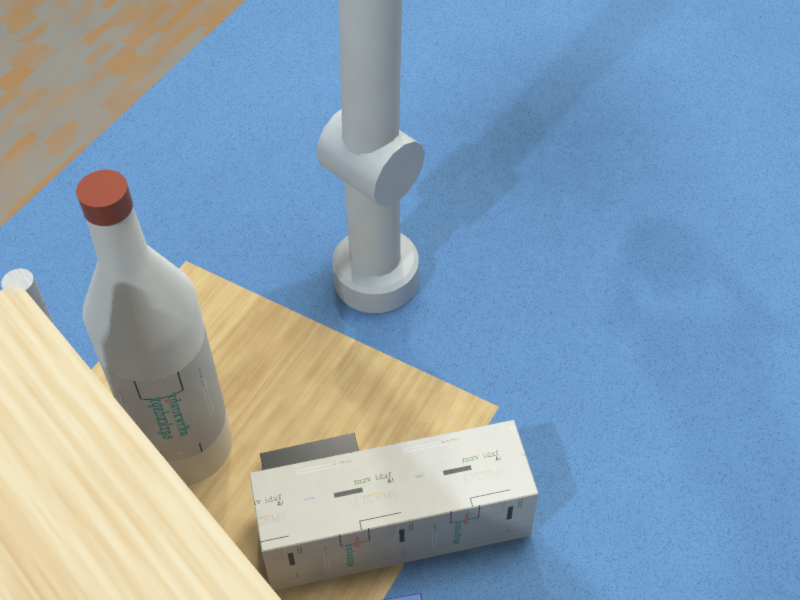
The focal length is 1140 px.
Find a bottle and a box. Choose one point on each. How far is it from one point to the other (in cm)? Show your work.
Bottle: pixel (151, 336), depth ≈ 73.7 cm
Box: pixel (393, 504), depth ≈ 80.0 cm
Difference across the image ≈ 19.7 cm
Depth difference = 80.0 - 73.7 = 6.3 cm
Distance = sqrt(difference across the image^2 + depth difference^2) = sqrt(19.7^2 + 6.3^2) = 20.7 cm
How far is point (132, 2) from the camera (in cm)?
251.1
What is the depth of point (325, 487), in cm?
80.9
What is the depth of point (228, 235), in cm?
104.2
